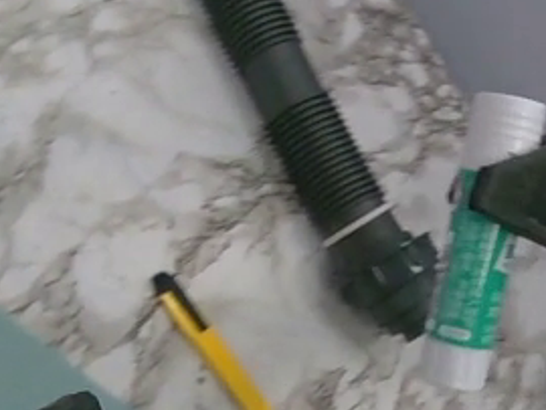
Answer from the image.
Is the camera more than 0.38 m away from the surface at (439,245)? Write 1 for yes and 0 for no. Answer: 1
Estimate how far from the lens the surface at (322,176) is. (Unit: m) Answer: 0.503
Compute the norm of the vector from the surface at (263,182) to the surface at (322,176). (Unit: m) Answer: 0.039
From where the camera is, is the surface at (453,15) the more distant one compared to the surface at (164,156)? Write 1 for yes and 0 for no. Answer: 1
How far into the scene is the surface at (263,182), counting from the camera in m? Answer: 0.515
